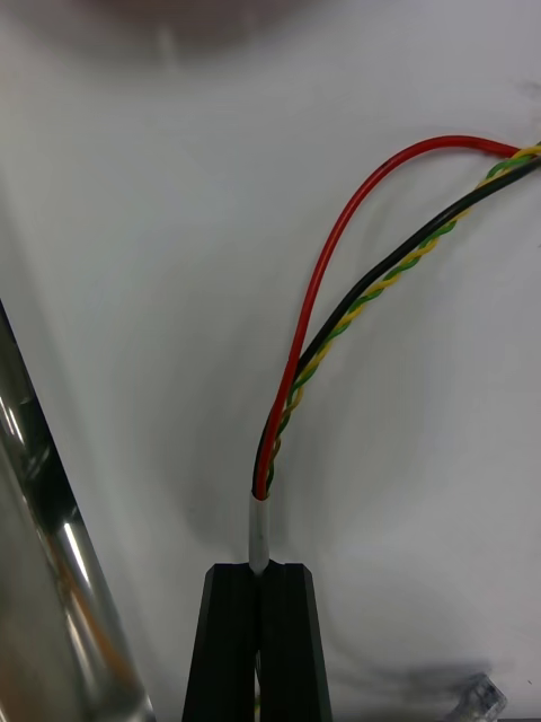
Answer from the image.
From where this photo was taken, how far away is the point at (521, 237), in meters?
approx. 0.085 meters
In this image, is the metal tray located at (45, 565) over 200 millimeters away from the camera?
no
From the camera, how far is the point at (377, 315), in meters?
approx. 0.092 meters
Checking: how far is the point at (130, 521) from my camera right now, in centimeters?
approx. 11.5 centimeters
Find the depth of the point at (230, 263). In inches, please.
approx. 3.6 inches
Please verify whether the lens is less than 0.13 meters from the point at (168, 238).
yes
